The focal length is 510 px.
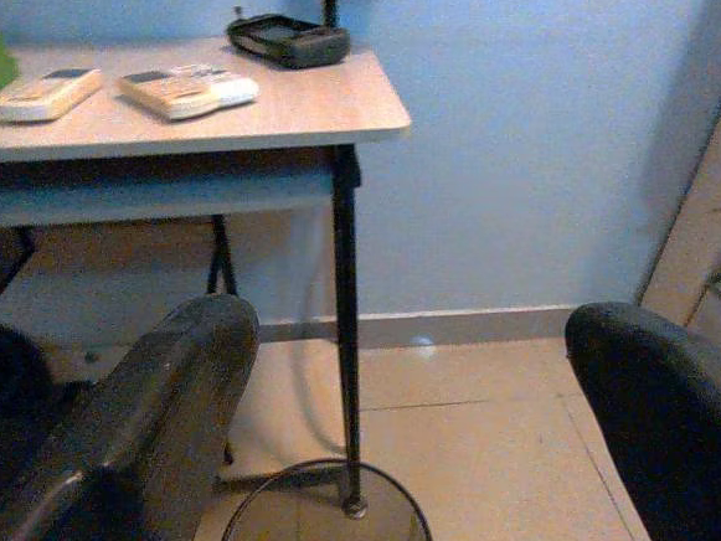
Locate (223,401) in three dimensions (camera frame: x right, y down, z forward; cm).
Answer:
(-2.3, 2.2, 8.5)

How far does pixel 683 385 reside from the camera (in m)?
0.068

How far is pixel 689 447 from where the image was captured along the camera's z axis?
0.218 ft

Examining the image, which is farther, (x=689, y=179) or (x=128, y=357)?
(x=689, y=179)

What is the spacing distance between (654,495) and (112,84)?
0.608m

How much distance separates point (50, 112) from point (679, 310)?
1.089 m

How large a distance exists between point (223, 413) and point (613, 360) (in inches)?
2.60

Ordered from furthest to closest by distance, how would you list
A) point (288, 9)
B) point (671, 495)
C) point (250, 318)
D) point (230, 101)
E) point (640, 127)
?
point (640, 127)
point (288, 9)
point (230, 101)
point (250, 318)
point (671, 495)

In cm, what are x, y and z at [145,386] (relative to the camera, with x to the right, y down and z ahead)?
(-2.8, 1.5, 6.6)

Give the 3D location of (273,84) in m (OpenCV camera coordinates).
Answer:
(-0.092, -0.197, 0.542)

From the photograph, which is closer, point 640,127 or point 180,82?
point 180,82

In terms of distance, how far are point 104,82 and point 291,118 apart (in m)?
0.243

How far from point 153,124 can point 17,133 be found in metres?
0.110

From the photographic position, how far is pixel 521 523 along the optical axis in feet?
2.804

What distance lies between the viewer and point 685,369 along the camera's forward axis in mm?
69

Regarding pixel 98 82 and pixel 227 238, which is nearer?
pixel 98 82

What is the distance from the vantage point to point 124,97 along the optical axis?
0.508 m

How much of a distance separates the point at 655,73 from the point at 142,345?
39.07 inches

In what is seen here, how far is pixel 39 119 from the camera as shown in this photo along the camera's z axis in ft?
1.495

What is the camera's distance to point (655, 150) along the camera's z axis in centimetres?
92.3

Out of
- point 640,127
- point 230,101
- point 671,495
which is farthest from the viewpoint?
point 640,127

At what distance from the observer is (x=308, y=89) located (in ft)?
1.741

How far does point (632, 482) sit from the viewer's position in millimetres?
81
